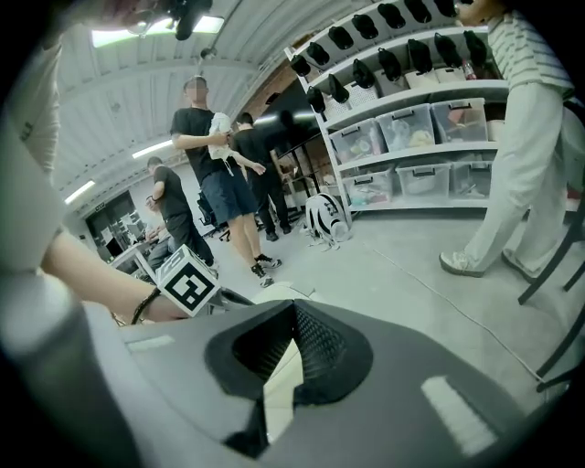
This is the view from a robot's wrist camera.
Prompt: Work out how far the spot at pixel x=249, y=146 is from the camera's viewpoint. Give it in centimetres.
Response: around 136.2 centimetres

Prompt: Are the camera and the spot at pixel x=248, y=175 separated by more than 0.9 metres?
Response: yes

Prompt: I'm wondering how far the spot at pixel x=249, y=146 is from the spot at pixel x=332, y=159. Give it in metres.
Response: around 0.920 metres

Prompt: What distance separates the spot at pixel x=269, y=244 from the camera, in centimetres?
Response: around 175.9 centimetres

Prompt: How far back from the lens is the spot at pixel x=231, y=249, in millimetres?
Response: around 2112 millimetres

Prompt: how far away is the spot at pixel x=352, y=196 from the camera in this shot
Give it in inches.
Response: around 50.4 inches

